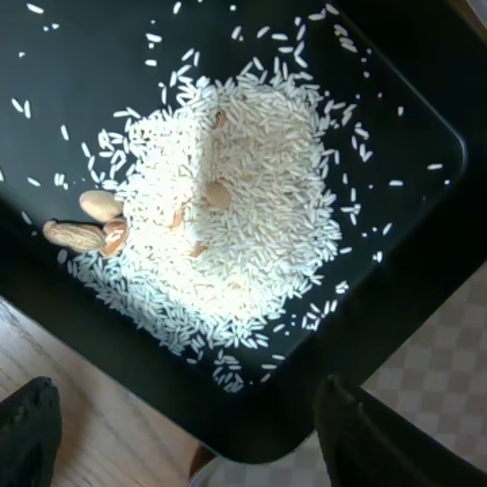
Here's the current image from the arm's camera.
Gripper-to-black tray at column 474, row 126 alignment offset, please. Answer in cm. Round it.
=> right 13 cm, up 3 cm
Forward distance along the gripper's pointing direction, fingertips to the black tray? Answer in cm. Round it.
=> about 12 cm
